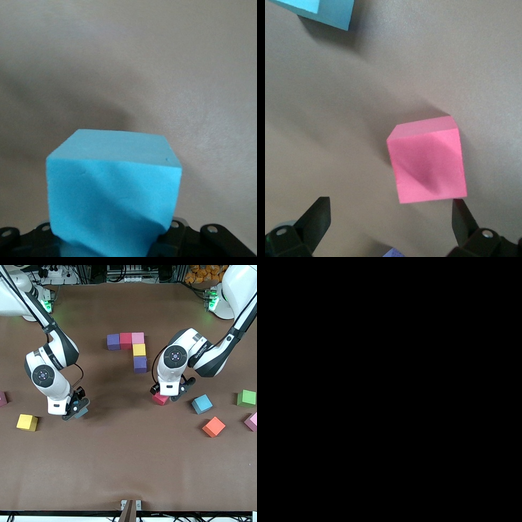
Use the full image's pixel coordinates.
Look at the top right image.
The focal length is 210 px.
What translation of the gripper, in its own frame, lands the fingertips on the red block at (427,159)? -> The fingertips will meet the red block at (427,159) after a gripper-frame move of 3 cm right, 4 cm up and 1 cm forward.
